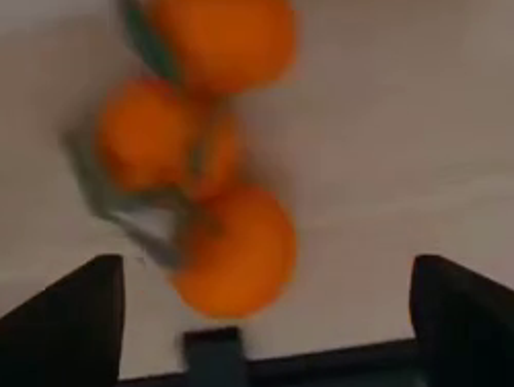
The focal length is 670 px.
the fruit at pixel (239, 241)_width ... 3.6 cm
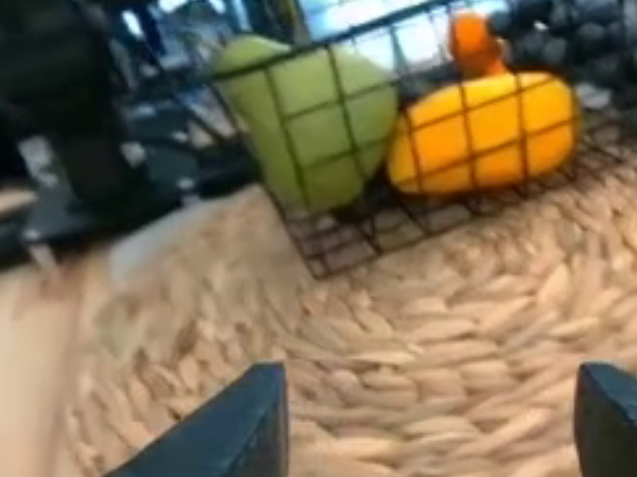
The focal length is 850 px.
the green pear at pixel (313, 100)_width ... 7.1 cm
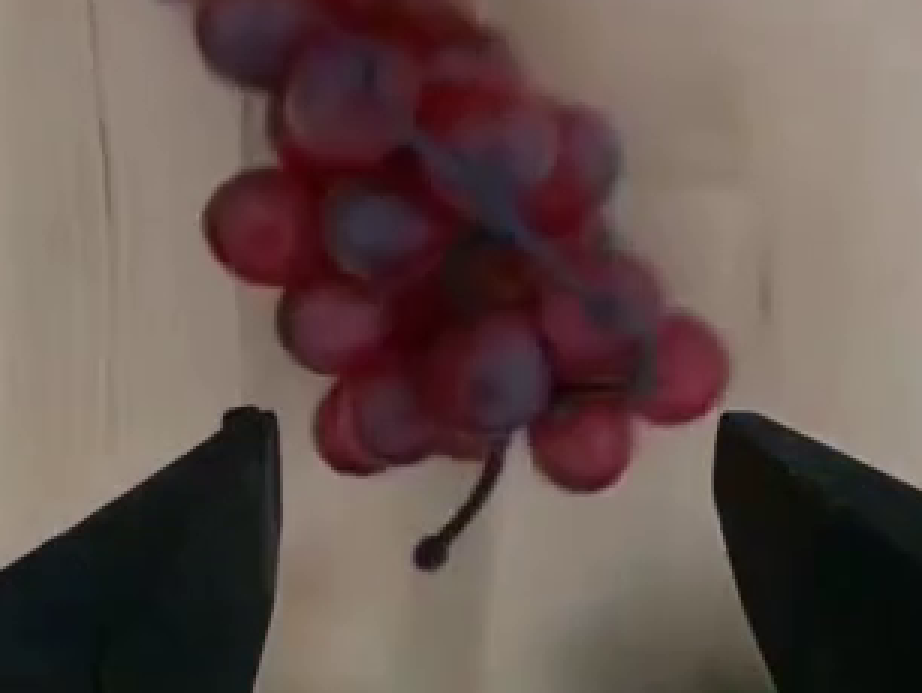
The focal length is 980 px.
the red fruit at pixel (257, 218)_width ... 1.7 cm
